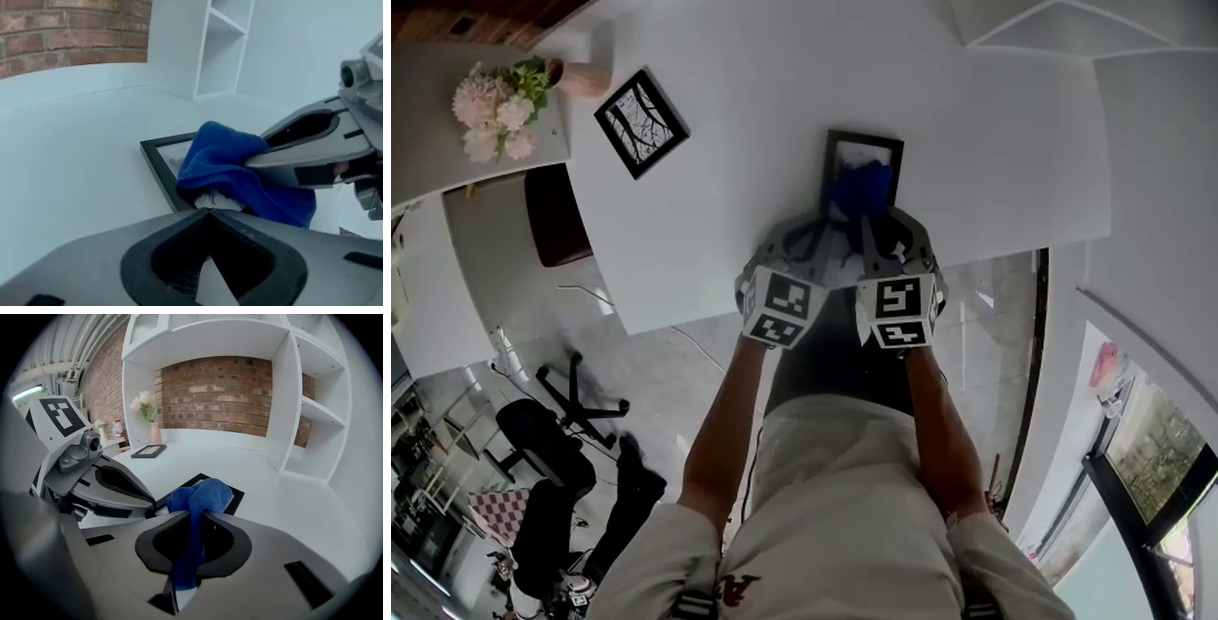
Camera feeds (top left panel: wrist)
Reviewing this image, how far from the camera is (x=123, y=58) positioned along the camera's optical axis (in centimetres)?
47.9

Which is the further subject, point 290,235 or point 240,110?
point 240,110

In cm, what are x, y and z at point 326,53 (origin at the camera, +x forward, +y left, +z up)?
(42.6, -56.5, 40.8)

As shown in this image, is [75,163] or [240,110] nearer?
[75,163]

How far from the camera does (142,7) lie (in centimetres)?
40.8

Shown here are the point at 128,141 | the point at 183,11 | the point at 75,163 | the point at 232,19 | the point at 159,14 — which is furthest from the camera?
the point at 232,19

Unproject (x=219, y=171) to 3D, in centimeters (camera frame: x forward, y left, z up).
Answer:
(12.5, -2.2, -1.5)

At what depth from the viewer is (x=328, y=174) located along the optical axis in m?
0.08

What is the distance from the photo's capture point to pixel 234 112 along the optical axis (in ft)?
1.26

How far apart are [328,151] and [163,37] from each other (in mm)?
501

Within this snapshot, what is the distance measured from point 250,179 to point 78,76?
472mm

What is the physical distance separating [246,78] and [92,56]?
61.2 cm

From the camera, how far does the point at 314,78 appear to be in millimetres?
470

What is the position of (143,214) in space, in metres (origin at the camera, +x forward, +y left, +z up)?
(0.128, 0.041, -0.053)

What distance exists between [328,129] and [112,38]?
0.61 meters

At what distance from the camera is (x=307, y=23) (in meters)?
0.43

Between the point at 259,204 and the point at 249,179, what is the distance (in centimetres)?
2.7

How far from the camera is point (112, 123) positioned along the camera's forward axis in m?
0.25

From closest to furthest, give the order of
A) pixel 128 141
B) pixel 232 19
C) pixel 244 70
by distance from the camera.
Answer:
pixel 128 141
pixel 232 19
pixel 244 70

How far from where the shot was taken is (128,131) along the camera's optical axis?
0.24m

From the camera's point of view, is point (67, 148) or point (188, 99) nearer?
point (67, 148)

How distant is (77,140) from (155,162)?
133 mm

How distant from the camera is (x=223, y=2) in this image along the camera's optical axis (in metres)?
0.44
